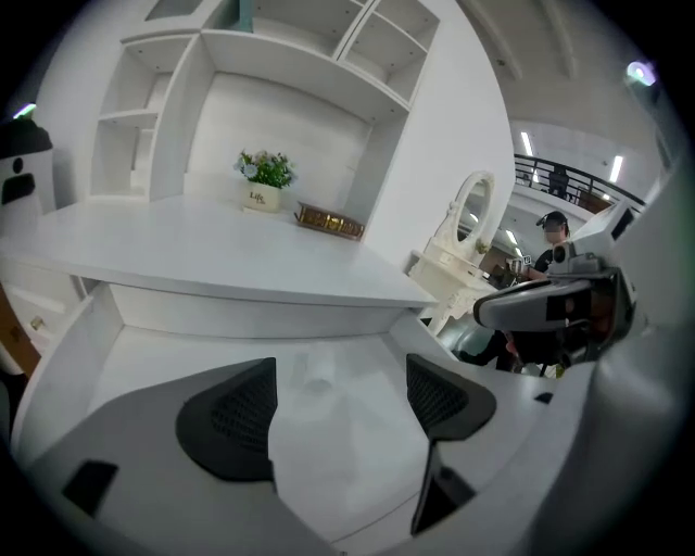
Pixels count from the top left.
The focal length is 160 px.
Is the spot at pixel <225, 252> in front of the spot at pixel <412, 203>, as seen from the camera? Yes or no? Yes.
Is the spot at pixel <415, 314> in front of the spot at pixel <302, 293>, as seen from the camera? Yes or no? No.
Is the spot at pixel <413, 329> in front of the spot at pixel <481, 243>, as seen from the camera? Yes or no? Yes.
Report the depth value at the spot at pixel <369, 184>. 57.3 centimetres.
